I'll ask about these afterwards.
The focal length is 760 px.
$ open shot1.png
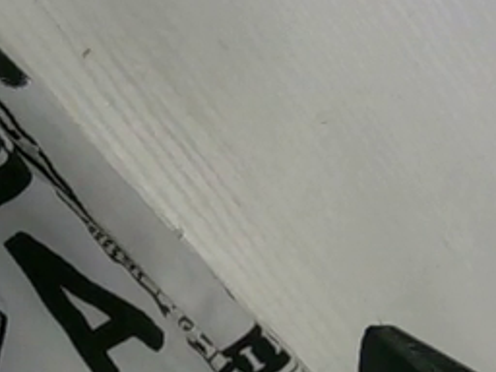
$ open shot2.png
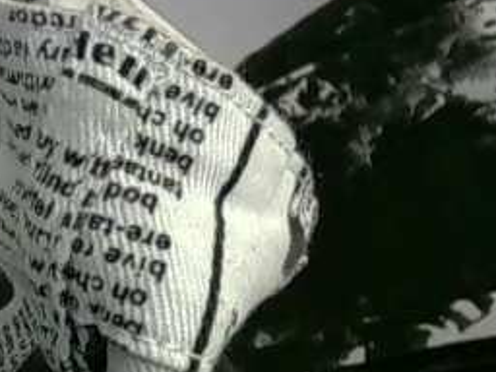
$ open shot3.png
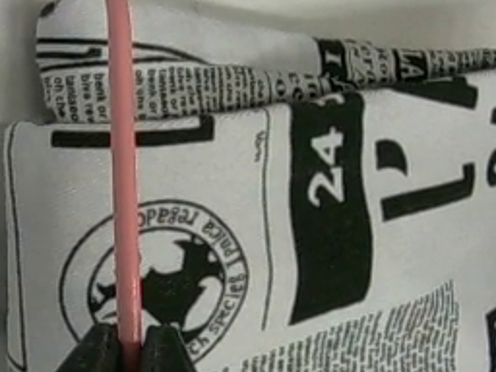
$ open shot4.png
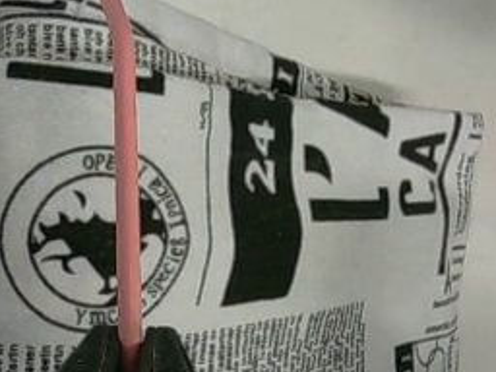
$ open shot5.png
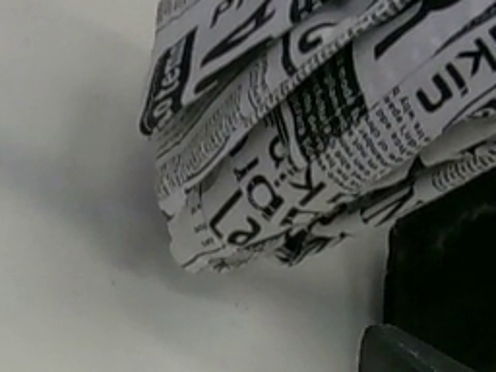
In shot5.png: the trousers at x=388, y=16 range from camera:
30.9 cm
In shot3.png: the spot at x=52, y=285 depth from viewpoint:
17.4 cm
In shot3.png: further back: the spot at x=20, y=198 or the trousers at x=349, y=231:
The trousers at x=349, y=231
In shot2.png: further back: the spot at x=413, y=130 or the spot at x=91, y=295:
The spot at x=413, y=130
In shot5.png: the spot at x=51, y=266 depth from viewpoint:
44.9 cm
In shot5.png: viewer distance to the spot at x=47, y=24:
55.8 cm
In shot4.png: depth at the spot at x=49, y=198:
17.9 cm
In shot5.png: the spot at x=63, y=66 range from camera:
54.2 cm
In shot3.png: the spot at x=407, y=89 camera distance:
24.3 cm
